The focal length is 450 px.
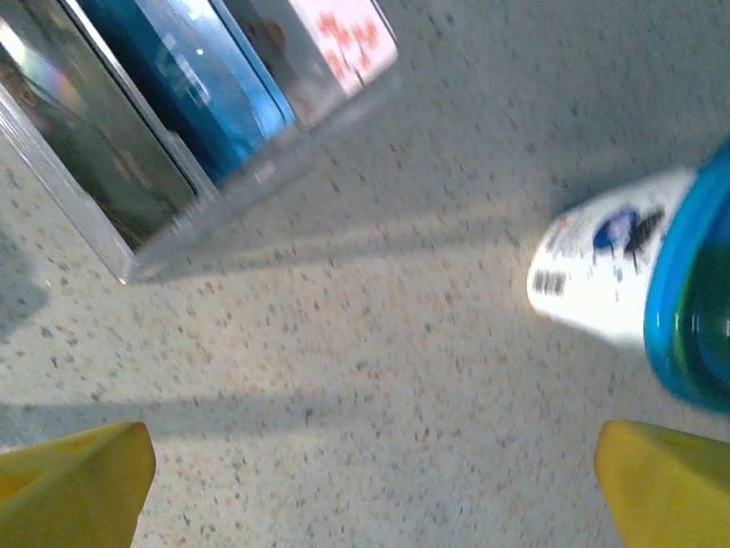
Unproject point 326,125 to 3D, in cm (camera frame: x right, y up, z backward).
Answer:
(-1.4, 5.3, -15.4)

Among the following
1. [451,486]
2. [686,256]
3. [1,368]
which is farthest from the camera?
[451,486]

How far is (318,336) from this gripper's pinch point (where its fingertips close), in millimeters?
110

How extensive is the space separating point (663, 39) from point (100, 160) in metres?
0.276

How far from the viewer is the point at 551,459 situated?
0.236m

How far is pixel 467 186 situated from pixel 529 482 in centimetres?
15.7

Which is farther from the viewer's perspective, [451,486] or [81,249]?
[451,486]

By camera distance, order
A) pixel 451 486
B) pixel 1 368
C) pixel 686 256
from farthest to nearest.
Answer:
pixel 451 486 > pixel 1 368 > pixel 686 256

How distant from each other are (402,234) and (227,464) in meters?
0.128

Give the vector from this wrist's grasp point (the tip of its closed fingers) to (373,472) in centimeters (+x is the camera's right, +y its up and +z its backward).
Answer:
(0.2, -5.7, -11.8)

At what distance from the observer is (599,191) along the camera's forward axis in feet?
0.763

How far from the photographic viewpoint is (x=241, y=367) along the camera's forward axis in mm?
193

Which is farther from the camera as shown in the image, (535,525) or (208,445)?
(535,525)

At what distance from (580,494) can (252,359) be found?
0.192 metres

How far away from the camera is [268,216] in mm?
191

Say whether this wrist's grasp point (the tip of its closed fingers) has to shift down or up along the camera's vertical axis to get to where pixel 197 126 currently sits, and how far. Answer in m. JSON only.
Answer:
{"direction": "up", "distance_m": 0.083}

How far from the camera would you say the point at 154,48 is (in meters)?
0.136

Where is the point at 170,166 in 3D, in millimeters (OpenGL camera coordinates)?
(-61, 35, -138)

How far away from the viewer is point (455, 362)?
0.218 metres

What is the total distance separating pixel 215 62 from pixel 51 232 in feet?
0.317

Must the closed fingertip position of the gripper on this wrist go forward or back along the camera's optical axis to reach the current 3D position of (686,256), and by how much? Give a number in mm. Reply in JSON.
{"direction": "forward", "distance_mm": 35}

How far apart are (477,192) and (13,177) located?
19.3 cm

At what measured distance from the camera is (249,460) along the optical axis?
19.6 centimetres

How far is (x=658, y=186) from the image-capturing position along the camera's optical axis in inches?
6.60

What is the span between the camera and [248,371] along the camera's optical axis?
19.4 cm

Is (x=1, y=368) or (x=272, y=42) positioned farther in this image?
(x=1, y=368)

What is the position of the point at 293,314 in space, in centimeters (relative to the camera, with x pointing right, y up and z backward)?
(-3.2, -1.6, -19.7)
